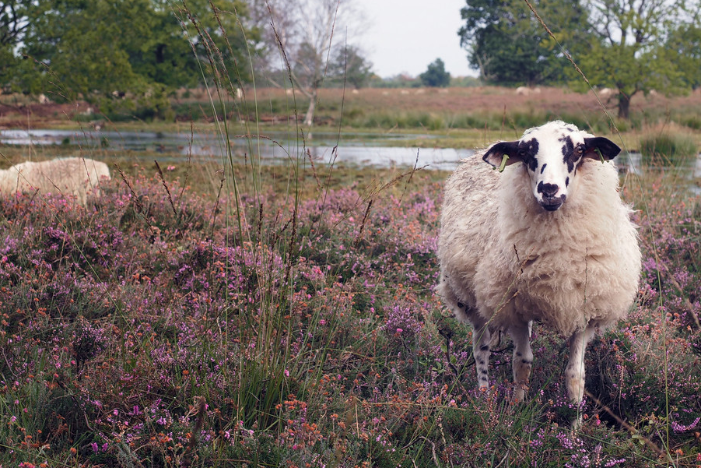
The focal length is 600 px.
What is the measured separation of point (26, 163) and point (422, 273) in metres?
5.06

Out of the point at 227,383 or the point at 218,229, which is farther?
the point at 218,229

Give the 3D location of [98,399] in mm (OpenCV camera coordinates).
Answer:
(-1255, 827, 2993)

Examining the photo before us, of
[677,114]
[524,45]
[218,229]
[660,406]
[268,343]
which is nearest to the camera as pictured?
[268,343]

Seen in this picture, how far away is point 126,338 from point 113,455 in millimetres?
854

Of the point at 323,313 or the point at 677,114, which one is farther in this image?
the point at 677,114

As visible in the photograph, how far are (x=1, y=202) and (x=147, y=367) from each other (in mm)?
3548

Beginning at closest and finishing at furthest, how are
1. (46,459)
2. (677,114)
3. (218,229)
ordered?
(46,459)
(218,229)
(677,114)

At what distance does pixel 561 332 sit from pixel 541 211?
70cm

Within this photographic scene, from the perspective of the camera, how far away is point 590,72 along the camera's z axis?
1124 inches

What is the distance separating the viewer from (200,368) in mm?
3072

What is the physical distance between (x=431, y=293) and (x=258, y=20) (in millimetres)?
36735

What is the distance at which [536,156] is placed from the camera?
3.19 m

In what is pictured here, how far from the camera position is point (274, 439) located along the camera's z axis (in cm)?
280

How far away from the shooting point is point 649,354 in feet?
12.4

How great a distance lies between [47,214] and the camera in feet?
17.5

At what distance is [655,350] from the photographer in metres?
3.82

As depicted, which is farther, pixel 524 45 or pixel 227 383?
pixel 524 45

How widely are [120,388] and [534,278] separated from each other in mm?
2243

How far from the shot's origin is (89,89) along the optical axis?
21170 millimetres

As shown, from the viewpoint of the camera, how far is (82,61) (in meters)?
20.2

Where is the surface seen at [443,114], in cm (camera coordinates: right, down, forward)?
(480, -613, 3096)

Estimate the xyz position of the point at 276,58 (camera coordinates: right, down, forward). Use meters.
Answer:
(-4.40, -10.44, 36.51)
